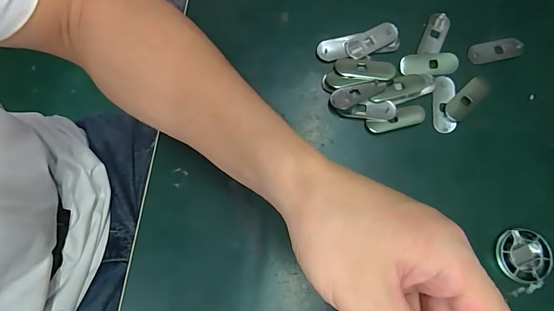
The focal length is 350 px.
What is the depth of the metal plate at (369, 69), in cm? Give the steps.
Edge pixels: (334, 66), (396, 72)
Actual span ≈ 5.3 cm
Apparent span = sqrt((396 - 334)^2 + (72 - 66)^2) = 62 px
Distance = focal length * actual span / apparent span = 350 * 5.3 / 62 = 29.9 cm
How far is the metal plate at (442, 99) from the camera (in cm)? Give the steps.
Edge pixels: (443, 76), (445, 133)
Actual span ≈ 4.9 cm
Apparent span = sqrt((445 - 443)^2 + (133 - 76)^2) = 57 px
Distance = focal length * actual span / apparent span = 350 * 4.9 / 57 = 30.1 cm
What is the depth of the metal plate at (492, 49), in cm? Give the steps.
Edge pixels: (467, 56), (523, 45)
Actual span ≈ 5.1 cm
Apparent span = sqrt((523 - 467)^2 + (56 - 45)^2) = 57 px
Distance = focal length * actual span / apparent span = 350 * 5.1 / 57 = 31.3 cm
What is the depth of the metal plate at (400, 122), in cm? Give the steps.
Edge pixels: (365, 126), (425, 111)
Actual span ≈ 5.1 cm
Apparent span = sqrt((425 - 365)^2 + (126 - 111)^2) = 62 px
Distance = focal length * actual span / apparent span = 350 * 5.1 / 62 = 28.8 cm
